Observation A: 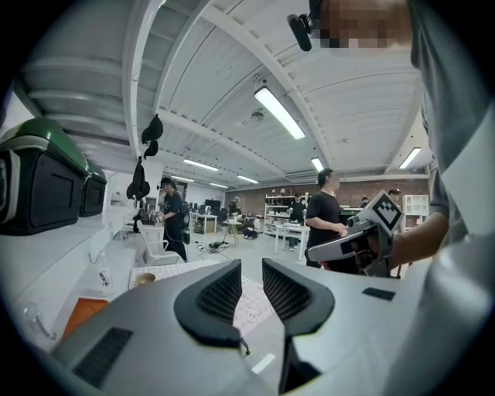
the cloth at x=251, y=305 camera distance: 0.46 meters
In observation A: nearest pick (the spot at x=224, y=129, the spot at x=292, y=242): the spot at x=224, y=129
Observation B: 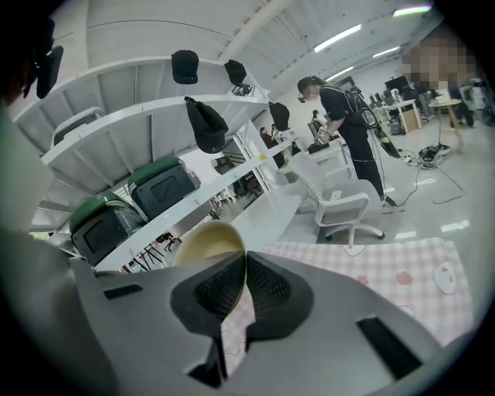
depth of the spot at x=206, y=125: 0.39 meters
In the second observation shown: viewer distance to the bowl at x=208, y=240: 0.14 meters
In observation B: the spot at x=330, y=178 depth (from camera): 1.01 meters
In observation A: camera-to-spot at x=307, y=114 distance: 1.52 meters
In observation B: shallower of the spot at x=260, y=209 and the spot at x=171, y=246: the spot at x=260, y=209
